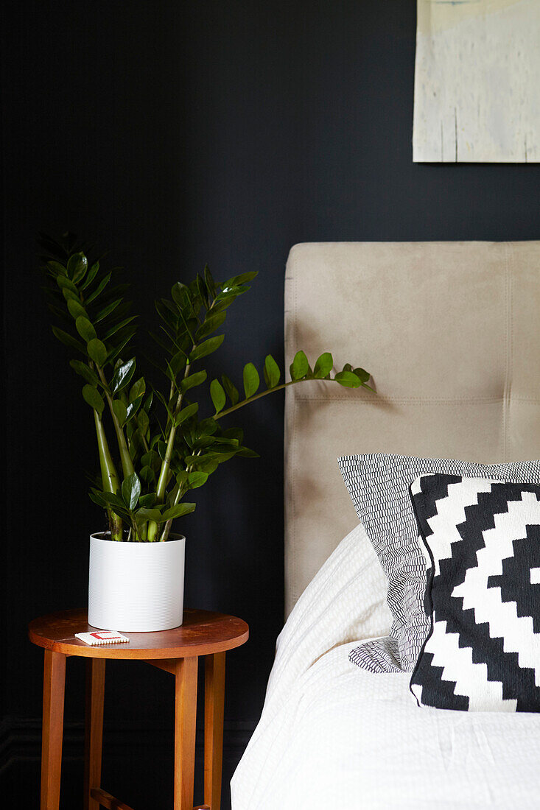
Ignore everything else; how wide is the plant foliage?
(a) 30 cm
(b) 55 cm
b
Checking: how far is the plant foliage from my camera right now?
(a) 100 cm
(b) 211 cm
b
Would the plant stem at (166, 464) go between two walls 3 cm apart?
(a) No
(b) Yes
b
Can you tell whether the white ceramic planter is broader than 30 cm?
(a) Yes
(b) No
b
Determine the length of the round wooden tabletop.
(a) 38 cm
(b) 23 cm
a
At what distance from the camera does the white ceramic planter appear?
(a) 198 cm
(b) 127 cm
a
